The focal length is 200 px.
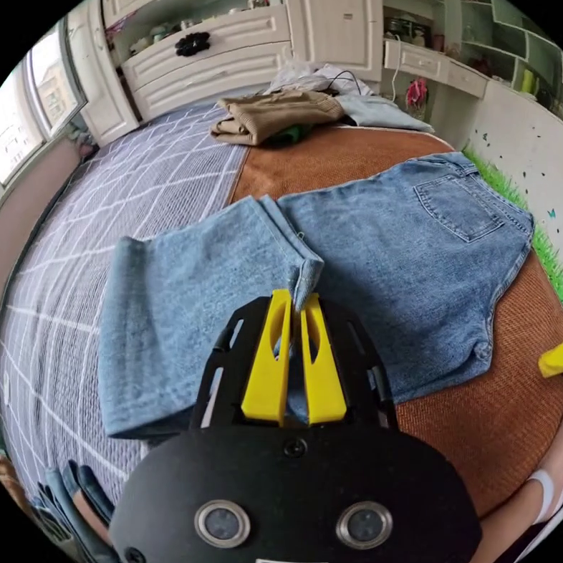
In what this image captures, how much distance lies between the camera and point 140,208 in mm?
937

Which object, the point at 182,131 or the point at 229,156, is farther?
the point at 182,131

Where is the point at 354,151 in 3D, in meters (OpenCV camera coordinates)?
(0.358, -0.666, 0.862)

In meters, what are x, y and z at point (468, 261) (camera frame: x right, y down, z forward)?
(0.499, -0.062, 0.394)

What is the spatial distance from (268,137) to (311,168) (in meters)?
0.375

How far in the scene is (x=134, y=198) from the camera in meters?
1.019

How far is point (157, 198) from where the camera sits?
942 mm

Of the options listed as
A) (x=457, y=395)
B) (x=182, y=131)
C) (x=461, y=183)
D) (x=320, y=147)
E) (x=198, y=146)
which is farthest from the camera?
(x=182, y=131)

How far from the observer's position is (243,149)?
1023 millimetres

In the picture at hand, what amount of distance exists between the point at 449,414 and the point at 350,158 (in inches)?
40.75

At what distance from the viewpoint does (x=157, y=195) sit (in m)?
0.959

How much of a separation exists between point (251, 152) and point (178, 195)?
44.2cm

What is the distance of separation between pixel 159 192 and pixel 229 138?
0.517 m

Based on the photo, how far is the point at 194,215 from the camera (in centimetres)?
77.2

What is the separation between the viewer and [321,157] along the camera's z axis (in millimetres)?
855

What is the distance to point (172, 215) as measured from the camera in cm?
81.5

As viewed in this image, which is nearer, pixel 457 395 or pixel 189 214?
pixel 457 395

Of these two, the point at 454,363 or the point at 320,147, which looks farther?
the point at 320,147

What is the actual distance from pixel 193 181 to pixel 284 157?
481 millimetres

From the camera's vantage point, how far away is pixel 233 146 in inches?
42.49

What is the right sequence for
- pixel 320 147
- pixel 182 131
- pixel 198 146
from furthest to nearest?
pixel 182 131 > pixel 198 146 > pixel 320 147

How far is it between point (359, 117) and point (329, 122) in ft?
0.718

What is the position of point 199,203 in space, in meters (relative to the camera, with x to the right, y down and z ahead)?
(-0.363, -0.345, 0.817)
